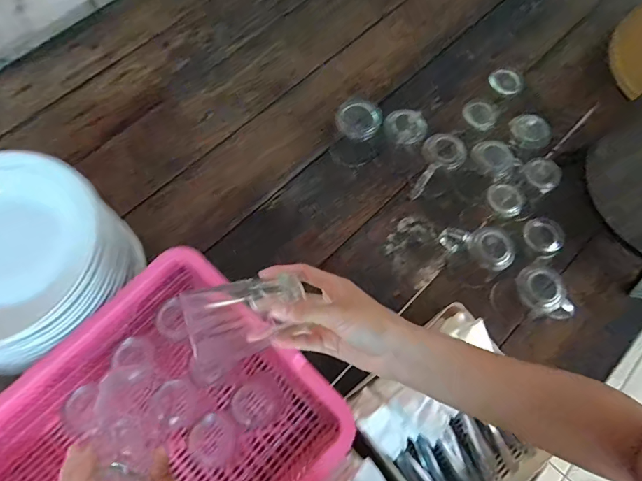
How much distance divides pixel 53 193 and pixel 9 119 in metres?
0.371

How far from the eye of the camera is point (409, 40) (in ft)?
2.430

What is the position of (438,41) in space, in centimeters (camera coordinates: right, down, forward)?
(21.8, -36.8, 76.1)

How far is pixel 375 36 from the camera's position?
74.8 cm

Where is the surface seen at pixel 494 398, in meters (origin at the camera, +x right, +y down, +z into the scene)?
(0.137, 0.125, 0.325)

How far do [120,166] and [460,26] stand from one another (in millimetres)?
646

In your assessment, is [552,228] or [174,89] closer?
[552,228]

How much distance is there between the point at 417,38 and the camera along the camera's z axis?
756mm

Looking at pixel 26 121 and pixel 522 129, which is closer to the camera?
pixel 522 129

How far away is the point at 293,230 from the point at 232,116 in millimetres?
233

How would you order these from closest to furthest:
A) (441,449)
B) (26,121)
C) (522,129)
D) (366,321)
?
(366,321) < (441,449) < (522,129) < (26,121)

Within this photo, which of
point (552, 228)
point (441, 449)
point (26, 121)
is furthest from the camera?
point (26, 121)

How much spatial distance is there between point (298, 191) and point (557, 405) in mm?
462

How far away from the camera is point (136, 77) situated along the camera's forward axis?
756 millimetres

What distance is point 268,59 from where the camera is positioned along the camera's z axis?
0.756 meters

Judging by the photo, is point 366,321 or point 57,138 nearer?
point 366,321

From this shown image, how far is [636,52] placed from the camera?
69.8 centimetres

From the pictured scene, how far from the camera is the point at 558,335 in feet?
1.941

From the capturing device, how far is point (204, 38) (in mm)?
773

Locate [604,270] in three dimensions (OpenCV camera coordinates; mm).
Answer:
(434, 46, 628)

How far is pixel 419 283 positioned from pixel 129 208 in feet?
1.529

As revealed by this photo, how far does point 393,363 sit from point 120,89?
2.291 ft

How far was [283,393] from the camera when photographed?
1.800 feet
